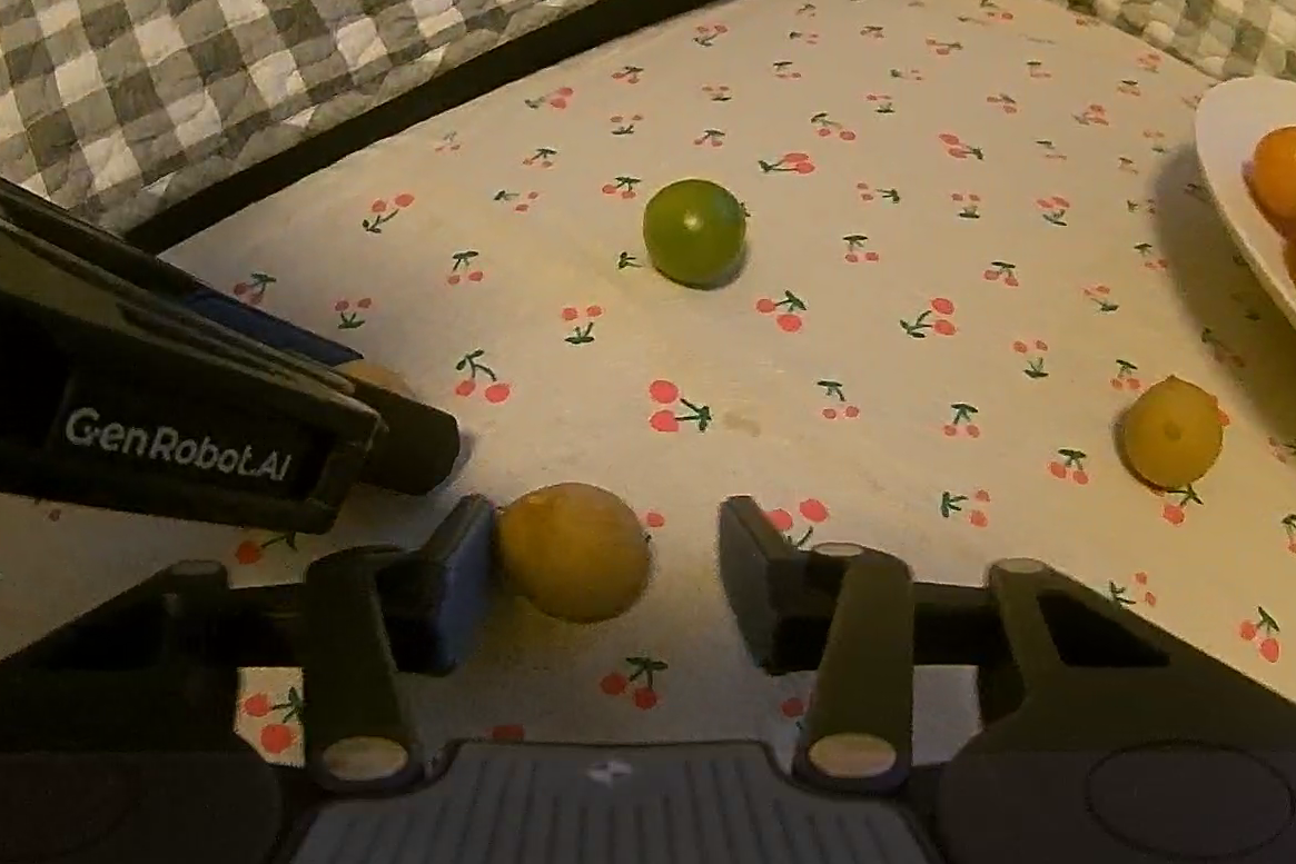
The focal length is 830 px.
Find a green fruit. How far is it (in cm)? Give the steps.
Pixel: (696, 224)
Edge pixels: (694, 179), (694, 287)
Apparent span = 287 − 179 = 108 px
True span ≈ 2.8 cm
Depth = focal length × true span / apparent span = 830 × 2.8 / 108 = 21.5 cm
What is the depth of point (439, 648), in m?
0.095
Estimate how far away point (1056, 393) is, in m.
0.192
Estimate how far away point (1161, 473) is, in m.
0.163
